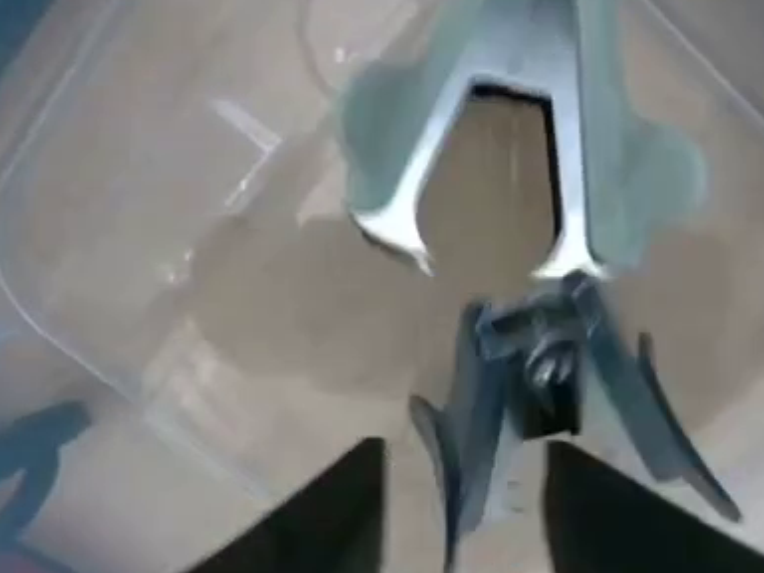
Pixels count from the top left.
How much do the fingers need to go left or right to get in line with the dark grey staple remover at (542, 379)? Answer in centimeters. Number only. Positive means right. +1.6
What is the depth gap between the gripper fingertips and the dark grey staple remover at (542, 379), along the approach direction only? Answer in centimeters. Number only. 1.4
